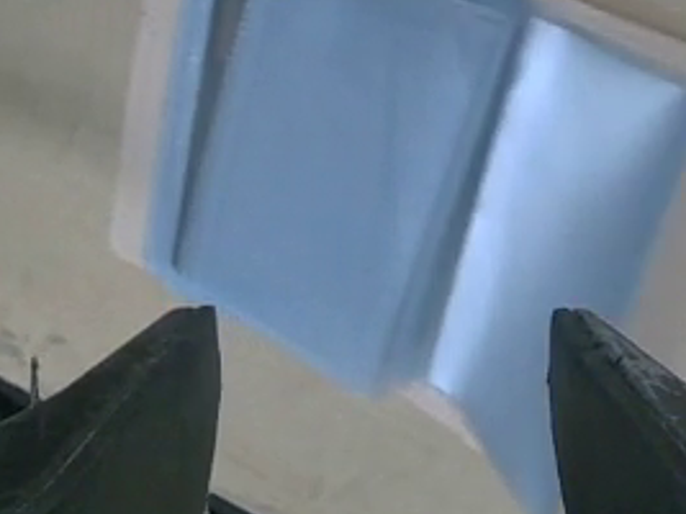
- Checking: how far is pixel [24, 283] from my camera right now?
- It's 31.8 cm away.
- Which sits closer to the camera, pixel [178, 250] or pixel [646, 384], in this frame?
- That would be pixel [646, 384].
- closer to camera: pixel [589, 142] or pixel [219, 458]?
- Pixel [589, 142] is in front.
- Check: pixel [594, 433] nearer than 5 cm to camera?
- No.
- Quick one: depth of pixel [620, 122]?
- 20.4 cm or so.
- How far is pixel [620, 122] away from pixel [219, 458]?
- Straight line: 15.5 cm.
